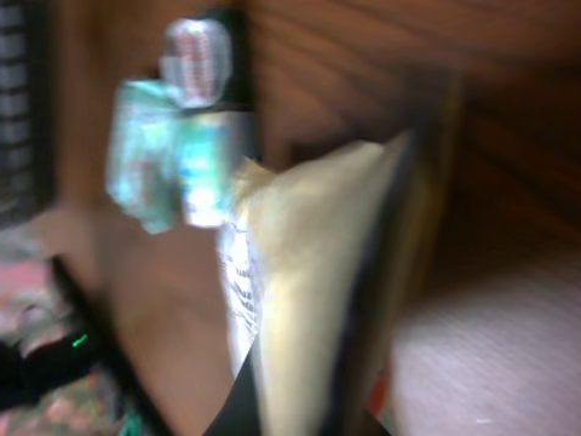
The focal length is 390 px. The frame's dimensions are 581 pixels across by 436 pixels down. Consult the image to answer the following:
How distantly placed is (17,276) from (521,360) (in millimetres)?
1165

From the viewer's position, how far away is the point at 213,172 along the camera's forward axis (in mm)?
246

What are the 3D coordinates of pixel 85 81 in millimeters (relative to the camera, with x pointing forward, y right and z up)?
(439, -235, 156)

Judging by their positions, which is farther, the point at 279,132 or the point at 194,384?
the point at 194,384

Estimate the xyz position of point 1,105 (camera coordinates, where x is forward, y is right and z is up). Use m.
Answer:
(0.488, -0.371, 0.144)

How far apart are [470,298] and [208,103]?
0.18 meters

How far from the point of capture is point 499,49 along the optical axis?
0.15 m

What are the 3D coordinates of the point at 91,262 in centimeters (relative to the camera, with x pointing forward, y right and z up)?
(53.4, -27.6, -6.1)

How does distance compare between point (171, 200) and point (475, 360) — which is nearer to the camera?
point (475, 360)

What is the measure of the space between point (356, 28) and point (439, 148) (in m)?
0.07

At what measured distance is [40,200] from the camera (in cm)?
57.3

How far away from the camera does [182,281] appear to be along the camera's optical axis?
1.177ft

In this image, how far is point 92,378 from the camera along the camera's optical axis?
0.50 m

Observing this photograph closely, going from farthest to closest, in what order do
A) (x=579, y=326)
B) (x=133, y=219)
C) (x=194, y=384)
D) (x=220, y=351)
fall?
(x=133, y=219) → (x=194, y=384) → (x=220, y=351) → (x=579, y=326)

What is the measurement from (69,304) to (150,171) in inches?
14.47

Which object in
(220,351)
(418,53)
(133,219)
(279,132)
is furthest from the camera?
(133,219)

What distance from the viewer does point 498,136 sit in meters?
0.16

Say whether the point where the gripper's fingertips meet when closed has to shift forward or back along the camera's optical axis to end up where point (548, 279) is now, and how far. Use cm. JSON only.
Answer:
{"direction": "forward", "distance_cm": 5.8}

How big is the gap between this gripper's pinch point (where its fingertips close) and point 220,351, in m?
0.26

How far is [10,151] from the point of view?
1.695 feet

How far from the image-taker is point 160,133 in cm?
30.1

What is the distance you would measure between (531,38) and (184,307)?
325 millimetres

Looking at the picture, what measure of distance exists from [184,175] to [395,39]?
0.16 m

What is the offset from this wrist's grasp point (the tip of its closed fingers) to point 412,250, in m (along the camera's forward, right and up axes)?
(0.092, 0.060, 0.019)

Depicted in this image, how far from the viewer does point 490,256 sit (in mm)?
166

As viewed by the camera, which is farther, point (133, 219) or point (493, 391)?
point (133, 219)

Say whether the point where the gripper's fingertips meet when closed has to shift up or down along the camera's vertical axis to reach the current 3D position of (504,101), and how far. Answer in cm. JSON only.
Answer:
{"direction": "up", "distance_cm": 8.0}
